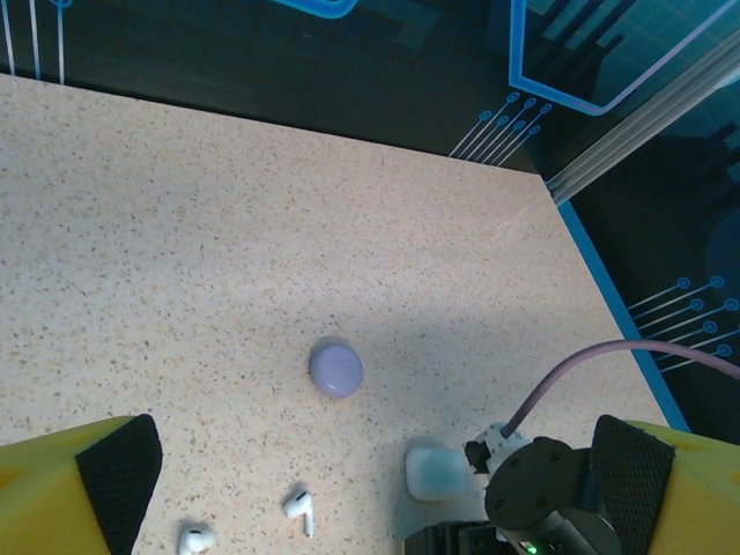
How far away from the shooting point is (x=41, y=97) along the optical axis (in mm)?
408

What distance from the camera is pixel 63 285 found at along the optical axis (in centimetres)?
34.1

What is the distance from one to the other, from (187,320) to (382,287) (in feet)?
0.689

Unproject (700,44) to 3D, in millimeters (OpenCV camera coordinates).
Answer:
(461, -324, 622)

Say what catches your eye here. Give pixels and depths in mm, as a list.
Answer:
- purple case [335,370]: 400 mm
- pale blue case [434,472]: 397 mm

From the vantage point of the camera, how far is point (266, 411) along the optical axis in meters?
0.372

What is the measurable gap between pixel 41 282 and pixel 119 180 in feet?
0.389

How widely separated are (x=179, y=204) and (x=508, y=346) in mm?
405

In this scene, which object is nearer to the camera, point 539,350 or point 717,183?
point 539,350

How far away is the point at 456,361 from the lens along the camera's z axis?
502 mm

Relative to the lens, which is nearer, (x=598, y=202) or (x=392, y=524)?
(x=392, y=524)

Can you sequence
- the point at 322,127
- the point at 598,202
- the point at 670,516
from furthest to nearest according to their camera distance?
the point at 598,202 > the point at 322,127 > the point at 670,516

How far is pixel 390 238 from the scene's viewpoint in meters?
0.546

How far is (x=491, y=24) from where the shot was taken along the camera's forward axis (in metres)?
0.507

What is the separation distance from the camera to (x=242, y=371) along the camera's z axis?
14.88 inches

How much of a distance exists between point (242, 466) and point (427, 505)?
171 millimetres

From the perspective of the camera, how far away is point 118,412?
319mm

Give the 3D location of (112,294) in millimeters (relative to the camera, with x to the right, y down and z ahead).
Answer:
(-205, 14, 356)
